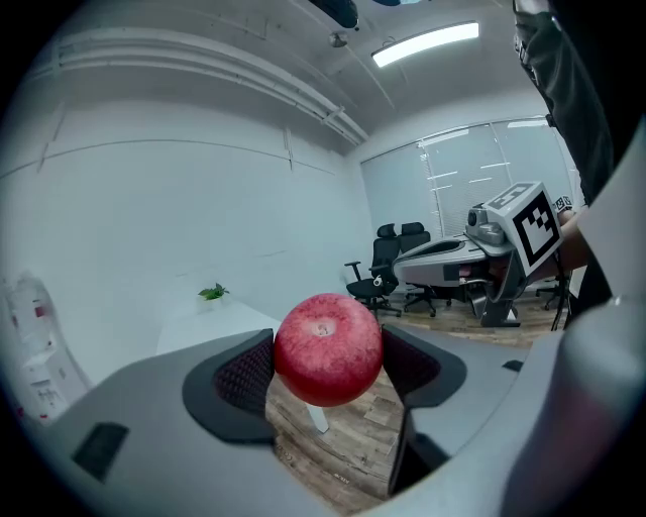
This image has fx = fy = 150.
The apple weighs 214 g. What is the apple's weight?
The apple weighs 214 g.
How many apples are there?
There is one apple.
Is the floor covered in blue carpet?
No, the floor has a brown wood look.
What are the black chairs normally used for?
Sitting at a desk.
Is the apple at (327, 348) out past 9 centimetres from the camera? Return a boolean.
false
